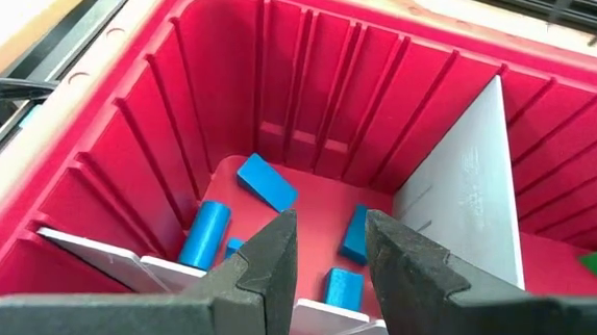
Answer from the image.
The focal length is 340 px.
### Estimate depth: the spot at (x=230, y=210). Tell me briefly.
It's 31.9 centimetres away.

### depth from camera for the spot at (x=141, y=65)
Tell me briefly.
Roughly 17.8 centimetres from the viewpoint.

### closest to cam between the spot at (x=514, y=24) and the spot at (x=442, y=133)? Tell me briefly.
The spot at (x=442, y=133) is closest.

### Would the spot at (x=80, y=120) be more than 9.7 centimetres from the camera in this shot?
yep

### Estimate the camera's range to the spot at (x=187, y=165). Tell me briefly.
Depth: 27.9 centimetres.

### Quick one: depth of the spot at (x=462, y=159)? Tell me briefly.
It's roughly 23.4 centimetres from the lens.

